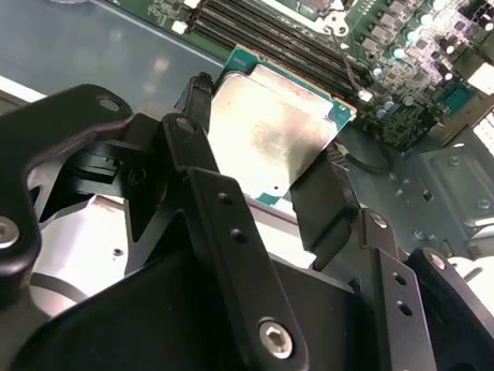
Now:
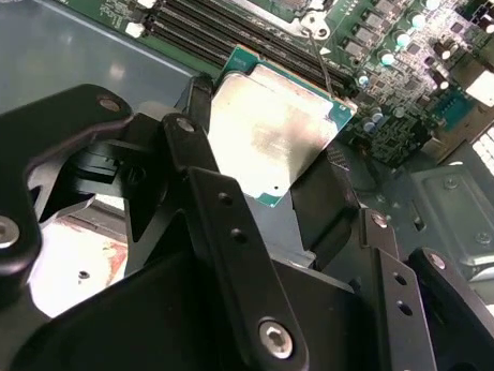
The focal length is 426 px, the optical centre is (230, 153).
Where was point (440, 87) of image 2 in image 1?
[445, 78]
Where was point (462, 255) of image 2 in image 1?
[465, 218]
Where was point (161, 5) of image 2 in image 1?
[203, 6]
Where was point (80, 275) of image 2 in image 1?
[115, 252]
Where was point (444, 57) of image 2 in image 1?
[448, 51]
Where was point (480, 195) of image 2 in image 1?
[480, 170]
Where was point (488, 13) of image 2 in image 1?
[486, 13]
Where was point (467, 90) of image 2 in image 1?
[469, 81]
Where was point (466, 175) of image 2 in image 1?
[468, 154]
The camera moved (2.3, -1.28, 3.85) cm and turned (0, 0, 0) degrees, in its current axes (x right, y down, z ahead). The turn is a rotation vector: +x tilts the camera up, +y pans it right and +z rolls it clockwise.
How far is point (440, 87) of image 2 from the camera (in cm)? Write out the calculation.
Same point in image 1: (445, 78)
Lens distortion: small
With the camera's turn undone = (445, 78) rotated by (0, 0, 0) degrees = (445, 78)
Shift in y = 78 - 87 = -9 px, too small to triangulate
Depth ≈ 28.0 cm
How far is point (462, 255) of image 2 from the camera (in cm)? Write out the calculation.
Same point in image 1: (465, 218)
Lens distortion: small
With the camera's turn undone = (465, 218) rotated by (0, 0, 0) degrees = (465, 218)
Shift in y = 218 - 255 = -37 px
Pixels from centre = 218 - 153 = 65 px
Depth = (focal length · move down - pixels from centre · move ahead) / shift = (426 · (-1.28) - 65 · 3.85) / (-37) = (-545.28 - 250.25) / (-37) = -795.53 / (-37) = 21.5 cm
